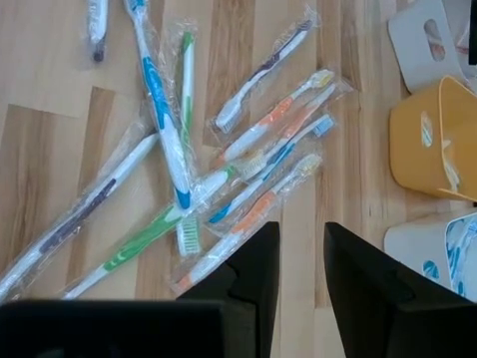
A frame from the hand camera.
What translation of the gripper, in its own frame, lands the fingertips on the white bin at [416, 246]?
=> The white bin at [416, 246] is 156 mm to the right, 148 mm down and 226 mm forward.
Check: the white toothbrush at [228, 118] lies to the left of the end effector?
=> yes
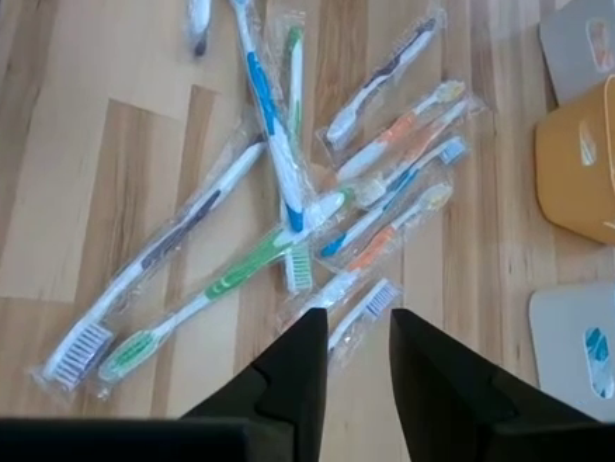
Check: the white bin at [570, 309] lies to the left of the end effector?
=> no
